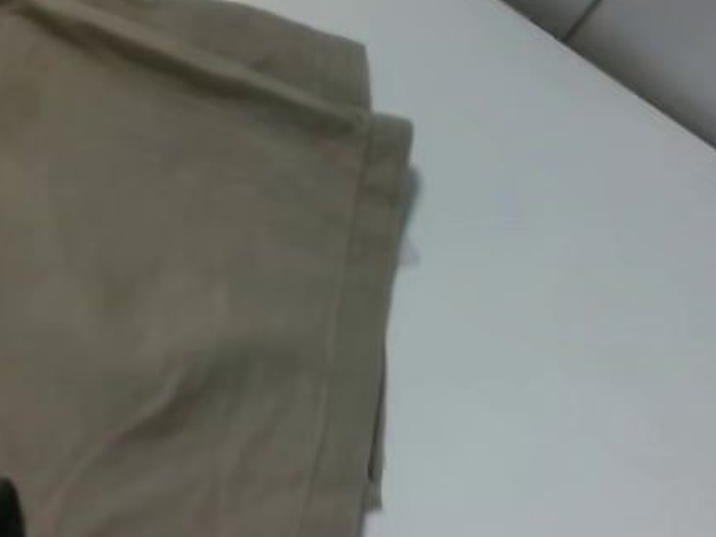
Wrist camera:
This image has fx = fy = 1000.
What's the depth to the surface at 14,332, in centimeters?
Maybe 36.9 centimeters.

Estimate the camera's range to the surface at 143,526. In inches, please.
It's 14.5 inches away.

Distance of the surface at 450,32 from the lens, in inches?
Around 20.9 inches.

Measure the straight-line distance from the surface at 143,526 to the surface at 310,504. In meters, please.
Estimated: 0.069 meters.

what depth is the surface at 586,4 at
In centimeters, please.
Somewhere near 53.6 centimeters.

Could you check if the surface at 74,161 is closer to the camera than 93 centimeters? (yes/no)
Yes.

